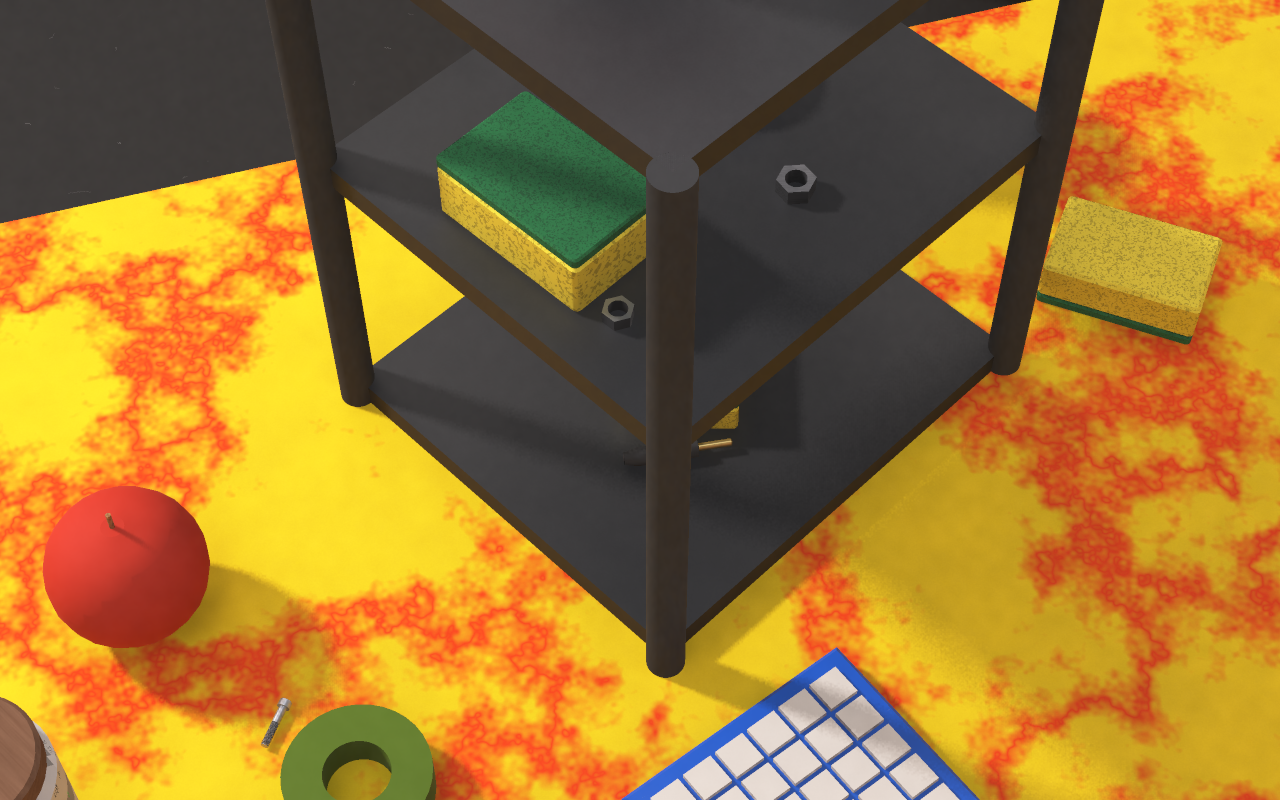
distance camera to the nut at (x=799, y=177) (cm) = 99.8
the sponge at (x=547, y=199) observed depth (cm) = 94.7
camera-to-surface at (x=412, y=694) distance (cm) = 105.6
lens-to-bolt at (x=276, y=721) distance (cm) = 104.2
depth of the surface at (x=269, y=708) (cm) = 105.2
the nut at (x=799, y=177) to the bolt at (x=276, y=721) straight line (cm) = 35.4
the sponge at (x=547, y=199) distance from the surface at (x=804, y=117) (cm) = 14.6
